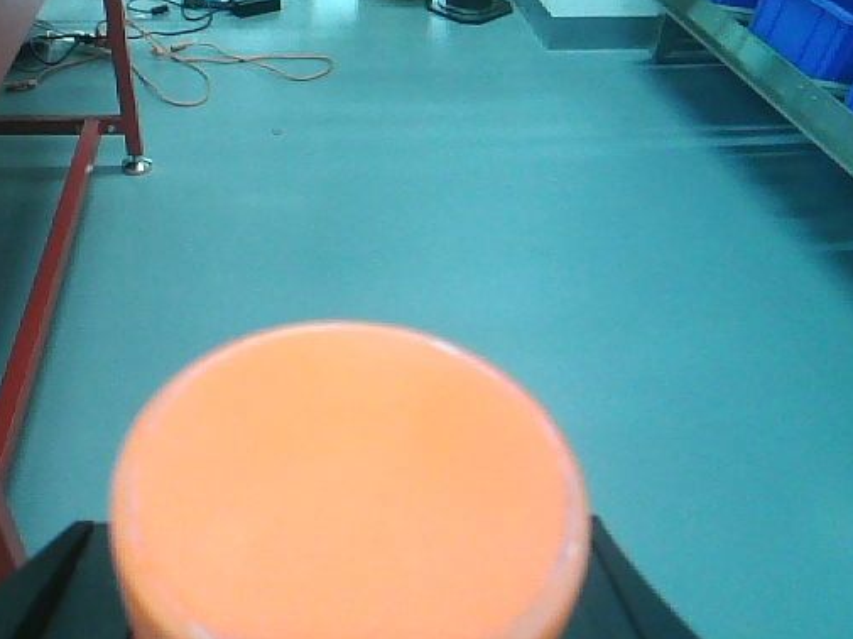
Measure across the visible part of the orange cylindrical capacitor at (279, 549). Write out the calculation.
Real size ≈ 4.9 cm
Endpoints: (112, 549), (588, 549)
Size in the image = 588 - 112 = 476 px
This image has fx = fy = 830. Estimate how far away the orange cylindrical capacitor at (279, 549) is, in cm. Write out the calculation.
Distance from the camera = focal length * real size / size in the image = 830 * 4.9 / 476 = 8.5 cm
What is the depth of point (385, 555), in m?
0.087
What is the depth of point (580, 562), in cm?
8.5
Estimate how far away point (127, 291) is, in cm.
174.8
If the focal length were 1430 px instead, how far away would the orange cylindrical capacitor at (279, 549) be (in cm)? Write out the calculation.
Distance from the camera = focal length * real size / size in the image = 1430 * 4.9 / 476 = 14.7 cm
